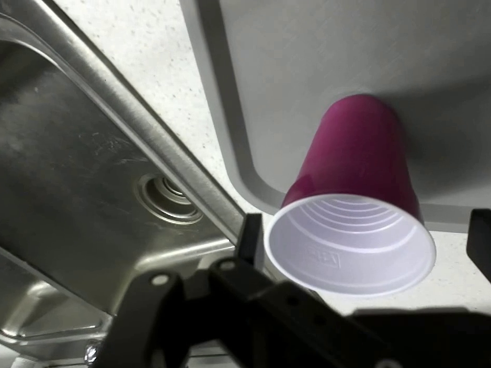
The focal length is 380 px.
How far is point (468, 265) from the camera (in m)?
0.39
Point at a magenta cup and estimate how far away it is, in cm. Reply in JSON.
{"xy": [350, 245], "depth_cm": 25.7}
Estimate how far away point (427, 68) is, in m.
0.25
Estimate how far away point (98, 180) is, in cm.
59.9
